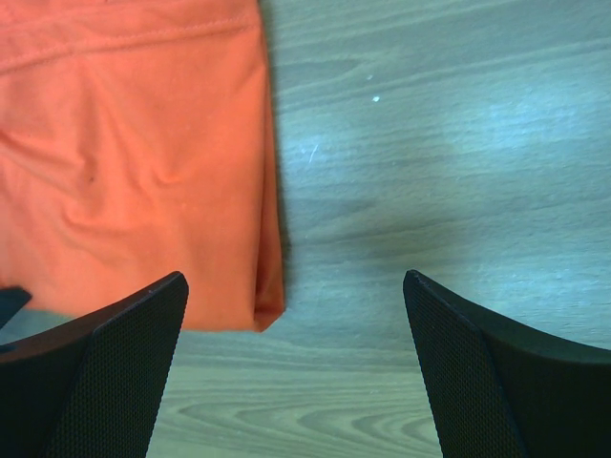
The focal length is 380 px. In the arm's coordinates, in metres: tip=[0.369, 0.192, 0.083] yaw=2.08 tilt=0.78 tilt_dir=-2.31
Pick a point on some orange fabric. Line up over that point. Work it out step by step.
Orange fabric: at (138, 169)
Going straight down, the gripper lands at: (332, 249)
Error right in the image ≈ -0.116 m
Error up in the image ≈ 0.046 m
Image right, in the arm's axes = (cos(yaw), sin(yaw)) = (cos(2.08), sin(2.08)) = (-0.487, 0.873)
Image up, in the arm's axes = (-sin(yaw), cos(yaw)) = (-0.873, -0.487)
Move = error right × image right + error up × image up = -0.116 × (-0.487, 0.873) + 0.046 × (-0.873, -0.487) = (0.016, -0.124) m
New position = tip + move = (0.369, 0.192) + (0.016, -0.124) = (0.385, 0.068) m
Length of the move = √(0.016² + (-0.124)²) = 0.125 m
Lined up to begin with (within 0.02 m)? 0.125 ≥ 0.02, so no
